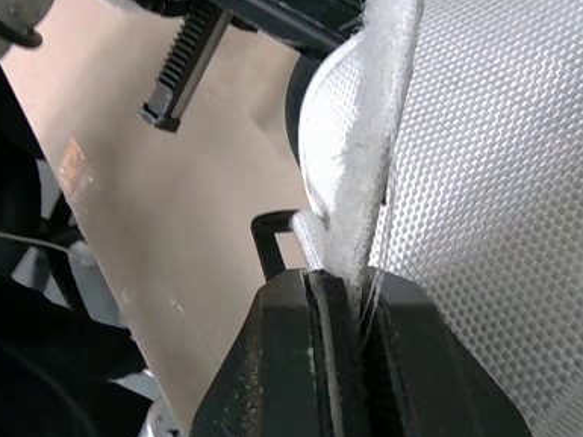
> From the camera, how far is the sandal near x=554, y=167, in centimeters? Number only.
10.5
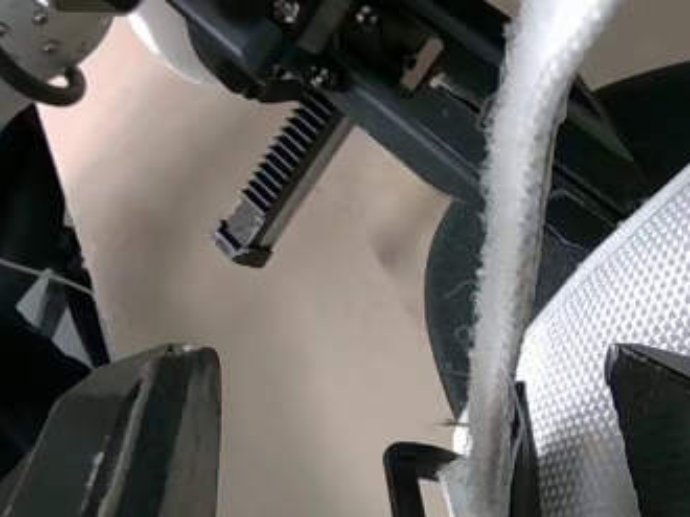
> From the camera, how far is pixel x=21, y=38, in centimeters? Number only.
20.8
